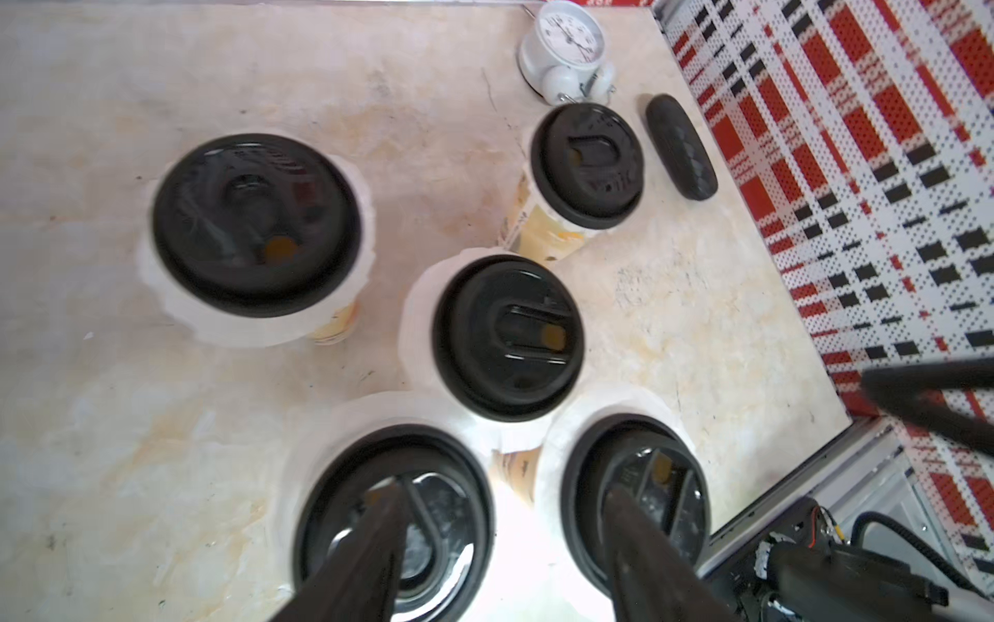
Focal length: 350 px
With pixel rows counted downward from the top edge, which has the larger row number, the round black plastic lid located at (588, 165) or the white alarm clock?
The round black plastic lid.

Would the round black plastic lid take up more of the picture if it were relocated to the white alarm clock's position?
No.

